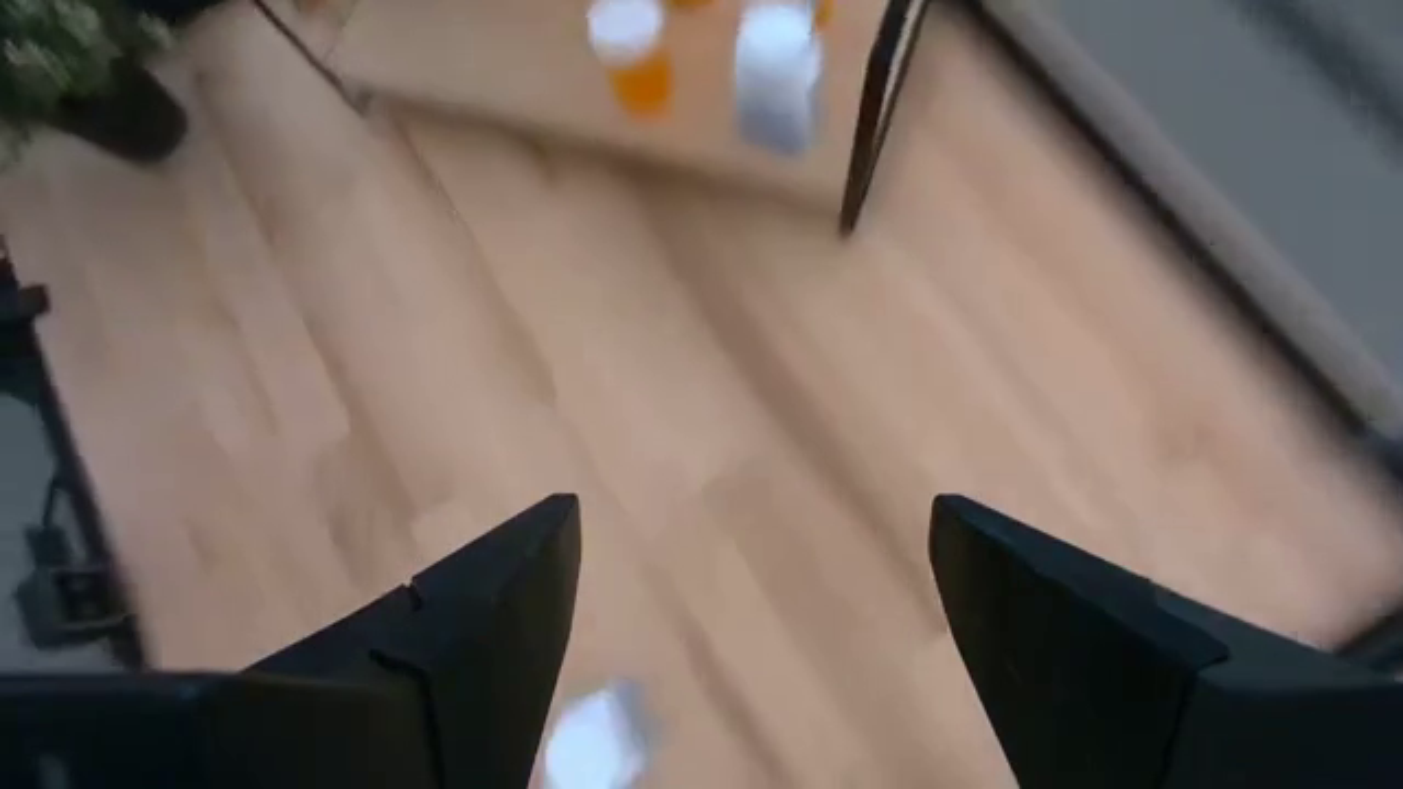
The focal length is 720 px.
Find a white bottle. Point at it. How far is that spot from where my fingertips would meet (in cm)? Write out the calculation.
Where the fingertips would meet: at (763, 518), depth ≈ 10.9 cm
White bottle: at (777, 42), depth ≈ 38.3 cm
Ahead = object depth - fingertip depth = 38.3 - 10.9 = 27.4 cm
Right of the fingertips ≈ 3.4 cm
Down from the fingertips ≈ -21.0 cm
Distance = √(ahead² + right² + down²) = √(27.4² + 3.4² + (-21.0)²) = 34.7 cm
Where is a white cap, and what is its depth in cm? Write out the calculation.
Pixel: (625, 33)
Opposite edges: (590, 31), (660, 31)
Span in the image = 660 - 590 = 70 px
Actual span ≈ 4.2 cm
Depth = focal length · actual span / span in the image = 720 · 4.2 / 70 = 43.2 cm
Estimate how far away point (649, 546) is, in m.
0.459
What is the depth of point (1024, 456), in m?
0.442
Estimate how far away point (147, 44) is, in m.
0.491
